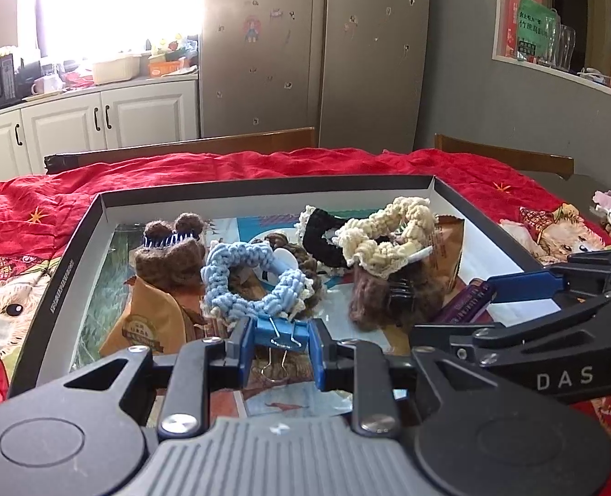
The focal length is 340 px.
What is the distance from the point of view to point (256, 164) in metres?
0.41

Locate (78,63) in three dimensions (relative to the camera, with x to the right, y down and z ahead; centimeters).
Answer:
(-121.1, -100.9, 133.8)

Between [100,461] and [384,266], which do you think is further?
[384,266]

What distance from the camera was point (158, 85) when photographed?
4.244 ft

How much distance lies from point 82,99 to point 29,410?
5.399ft

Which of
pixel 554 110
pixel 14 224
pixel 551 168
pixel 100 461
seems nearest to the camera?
pixel 100 461

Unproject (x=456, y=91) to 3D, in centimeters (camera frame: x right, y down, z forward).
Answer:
(62.6, -63.0, 118.7)

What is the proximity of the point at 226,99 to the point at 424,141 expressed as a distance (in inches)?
35.03

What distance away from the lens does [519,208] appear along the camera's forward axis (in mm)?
368

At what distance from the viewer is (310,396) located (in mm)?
154

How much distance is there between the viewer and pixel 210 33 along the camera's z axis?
0.96m

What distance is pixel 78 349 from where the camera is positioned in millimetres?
156

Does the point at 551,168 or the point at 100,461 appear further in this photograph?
the point at 551,168

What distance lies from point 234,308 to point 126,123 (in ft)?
5.01

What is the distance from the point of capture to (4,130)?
1095mm

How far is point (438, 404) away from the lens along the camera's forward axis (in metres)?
0.07

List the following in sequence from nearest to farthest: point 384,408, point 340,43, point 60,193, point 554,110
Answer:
point 384,408 < point 60,193 < point 554,110 < point 340,43

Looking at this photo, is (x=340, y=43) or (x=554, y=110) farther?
(x=340, y=43)

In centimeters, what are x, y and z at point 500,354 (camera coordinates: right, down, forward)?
(7.0, 3.8, 10.2)

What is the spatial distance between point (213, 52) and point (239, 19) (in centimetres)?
14.9

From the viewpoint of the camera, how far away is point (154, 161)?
0.39 meters

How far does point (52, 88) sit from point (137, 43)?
0.54 m

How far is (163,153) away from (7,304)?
14.86 inches
